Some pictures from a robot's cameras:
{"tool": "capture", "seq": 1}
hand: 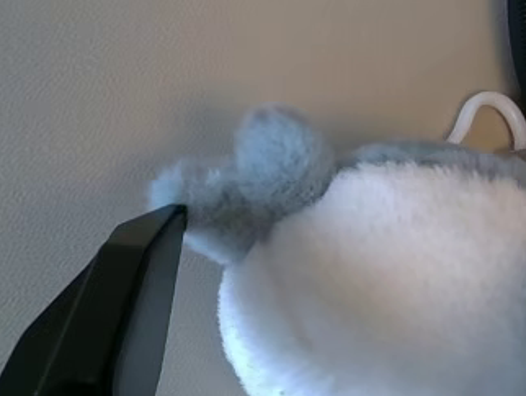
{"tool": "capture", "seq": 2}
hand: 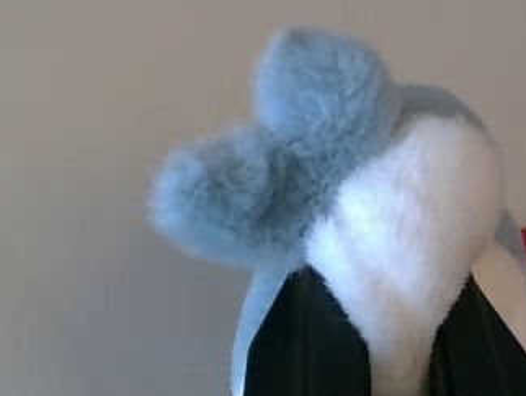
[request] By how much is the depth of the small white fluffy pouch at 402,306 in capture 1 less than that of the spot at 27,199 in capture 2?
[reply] 8.8 cm
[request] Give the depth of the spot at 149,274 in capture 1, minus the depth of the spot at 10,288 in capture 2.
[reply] -9.5 cm
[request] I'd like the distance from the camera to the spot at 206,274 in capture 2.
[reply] 20.0 cm
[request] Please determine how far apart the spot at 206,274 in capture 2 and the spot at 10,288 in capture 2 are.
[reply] 5.7 cm
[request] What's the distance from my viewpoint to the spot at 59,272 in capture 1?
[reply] 13.8 cm
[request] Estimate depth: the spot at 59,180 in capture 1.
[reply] 14.0 cm
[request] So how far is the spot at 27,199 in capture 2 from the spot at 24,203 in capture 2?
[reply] 0.2 cm
